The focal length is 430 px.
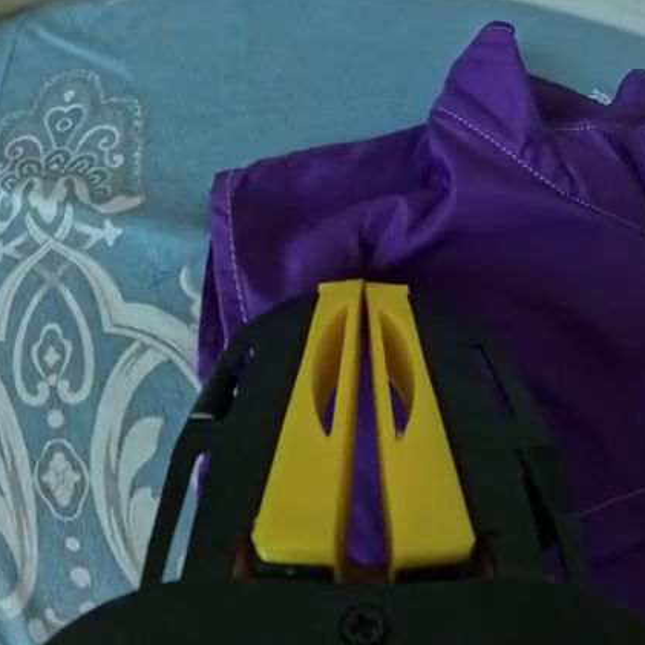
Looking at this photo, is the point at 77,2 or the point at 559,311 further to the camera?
the point at 77,2

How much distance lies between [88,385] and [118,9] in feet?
1.208

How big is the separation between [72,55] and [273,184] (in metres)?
0.260

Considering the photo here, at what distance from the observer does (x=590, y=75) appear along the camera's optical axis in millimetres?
369

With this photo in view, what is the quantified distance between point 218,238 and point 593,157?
27.2 centimetres

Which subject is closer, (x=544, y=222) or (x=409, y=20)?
(x=544, y=222)

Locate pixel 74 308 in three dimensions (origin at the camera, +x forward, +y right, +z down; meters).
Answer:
(0.240, -0.151, -0.007)

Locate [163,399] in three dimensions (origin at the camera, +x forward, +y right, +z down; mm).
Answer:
(228, -88, 42)

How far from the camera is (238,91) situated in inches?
12.03

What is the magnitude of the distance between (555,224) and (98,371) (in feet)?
0.962

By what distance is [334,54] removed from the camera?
330 mm

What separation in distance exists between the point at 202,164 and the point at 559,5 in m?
0.522

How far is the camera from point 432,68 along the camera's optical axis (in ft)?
1.100

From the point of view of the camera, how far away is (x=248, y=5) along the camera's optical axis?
1.143ft

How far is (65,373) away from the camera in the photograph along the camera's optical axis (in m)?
0.227

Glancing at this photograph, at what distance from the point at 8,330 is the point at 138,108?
188 millimetres

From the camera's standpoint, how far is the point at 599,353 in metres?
0.237

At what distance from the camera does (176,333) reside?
0.241 meters

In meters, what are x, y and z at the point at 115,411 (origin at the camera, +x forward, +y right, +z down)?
(0.223, -0.115, 0.049)

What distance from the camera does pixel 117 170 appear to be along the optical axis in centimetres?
27.3

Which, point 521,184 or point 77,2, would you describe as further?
point 77,2
